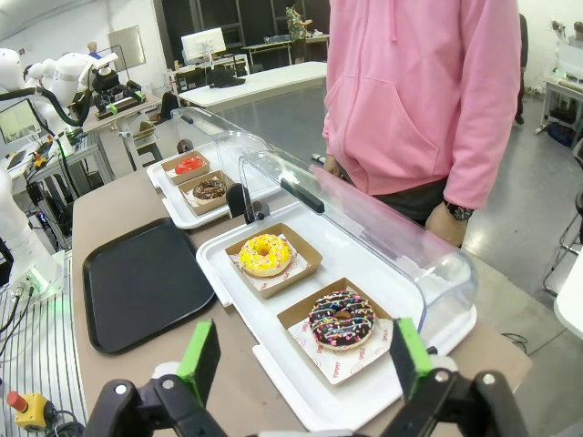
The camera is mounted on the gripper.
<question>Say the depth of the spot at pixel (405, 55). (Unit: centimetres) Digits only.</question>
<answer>47.4</answer>
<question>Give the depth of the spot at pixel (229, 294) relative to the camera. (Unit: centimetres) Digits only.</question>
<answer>54.6</answer>
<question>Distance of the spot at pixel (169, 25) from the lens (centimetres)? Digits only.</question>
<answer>467.8</answer>
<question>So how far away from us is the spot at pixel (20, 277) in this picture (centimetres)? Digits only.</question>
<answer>71.6</answer>
